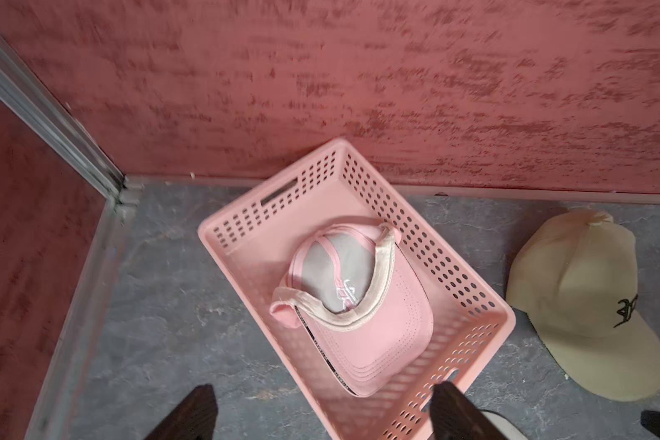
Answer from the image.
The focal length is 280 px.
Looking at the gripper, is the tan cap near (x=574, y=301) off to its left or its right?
Right.
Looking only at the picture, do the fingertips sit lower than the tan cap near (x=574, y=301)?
Yes.
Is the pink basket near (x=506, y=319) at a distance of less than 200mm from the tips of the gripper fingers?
No.
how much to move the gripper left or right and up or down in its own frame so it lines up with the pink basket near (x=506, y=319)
22.4cm to the right, 14.8cm down.
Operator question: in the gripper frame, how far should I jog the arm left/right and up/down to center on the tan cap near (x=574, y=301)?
34.0cm to the right, 15.3cm down.
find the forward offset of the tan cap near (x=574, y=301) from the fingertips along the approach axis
23.8cm.
